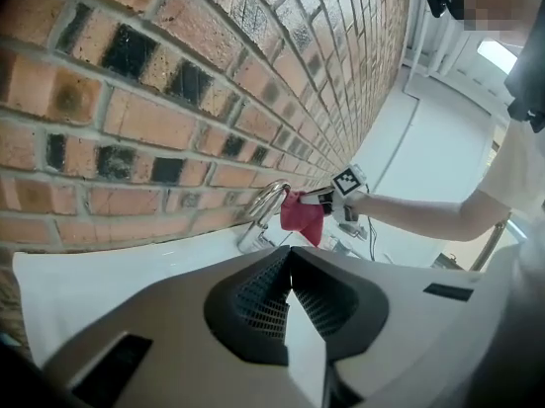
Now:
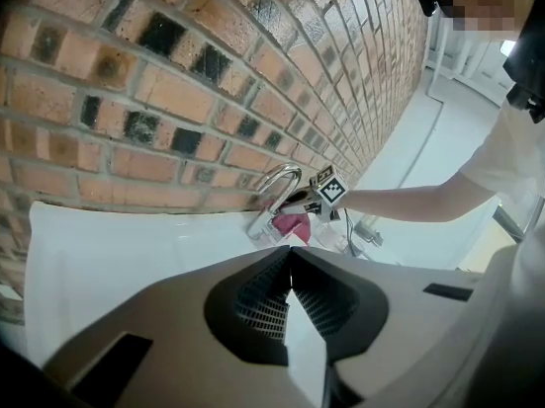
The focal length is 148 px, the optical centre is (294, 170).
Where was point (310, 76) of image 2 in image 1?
[295, 87]
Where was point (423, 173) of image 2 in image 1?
[402, 168]
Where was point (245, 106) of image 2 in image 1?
[229, 125]
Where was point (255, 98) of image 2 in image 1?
[240, 116]
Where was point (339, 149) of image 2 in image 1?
[322, 153]
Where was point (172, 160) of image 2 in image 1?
[154, 191]
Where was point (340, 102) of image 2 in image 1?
[324, 109]
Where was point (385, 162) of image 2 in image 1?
[364, 158]
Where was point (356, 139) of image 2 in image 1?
[338, 141]
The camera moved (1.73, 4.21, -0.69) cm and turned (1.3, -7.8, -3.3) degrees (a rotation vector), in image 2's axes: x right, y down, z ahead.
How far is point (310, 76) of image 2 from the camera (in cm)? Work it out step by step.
Match in image 1: (295, 87)
Lens distortion: too large to triangulate
Depth by eye ≈ 30.4 cm
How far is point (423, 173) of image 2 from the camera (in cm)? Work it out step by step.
Match in image 1: (402, 168)
Lens distortion: too large to triangulate
Depth by eye ≈ 126.7 cm
